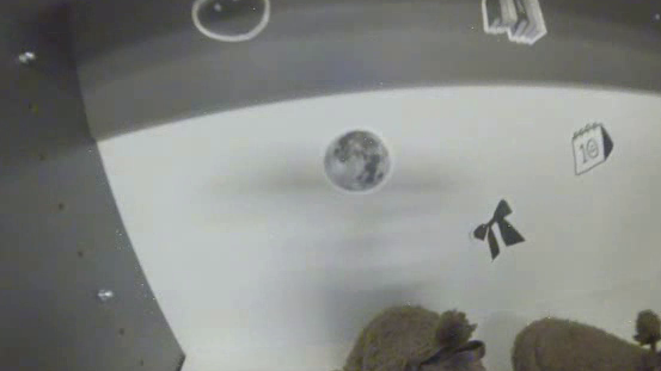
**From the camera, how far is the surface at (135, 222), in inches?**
9.4 in

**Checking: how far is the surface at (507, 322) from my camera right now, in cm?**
27.5 cm

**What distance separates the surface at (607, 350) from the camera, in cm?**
15.4 cm

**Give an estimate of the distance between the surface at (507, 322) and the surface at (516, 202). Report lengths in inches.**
4.7 in

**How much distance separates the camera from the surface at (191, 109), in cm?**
21.8 cm

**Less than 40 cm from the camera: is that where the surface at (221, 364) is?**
Yes

